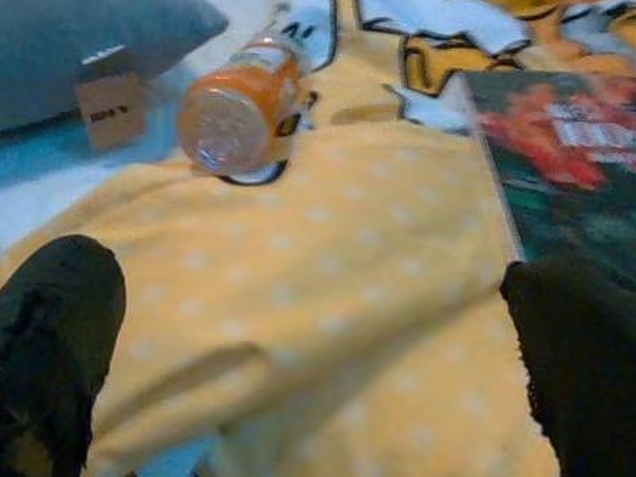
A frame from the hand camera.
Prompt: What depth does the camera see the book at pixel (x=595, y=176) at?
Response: 35.6 centimetres from the camera.

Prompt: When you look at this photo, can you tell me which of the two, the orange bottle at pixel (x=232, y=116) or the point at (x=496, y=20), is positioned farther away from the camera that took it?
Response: The more distant is the point at (x=496, y=20).

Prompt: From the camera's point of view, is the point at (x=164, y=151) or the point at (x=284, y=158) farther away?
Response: The point at (x=164, y=151) is the farther one.

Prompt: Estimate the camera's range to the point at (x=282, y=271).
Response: I'd say 27.3 centimetres.

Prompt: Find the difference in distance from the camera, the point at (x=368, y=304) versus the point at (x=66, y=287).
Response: It's 18.2 centimetres deeper.

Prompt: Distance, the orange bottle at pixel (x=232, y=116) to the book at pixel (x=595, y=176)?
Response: ~21.5 centimetres

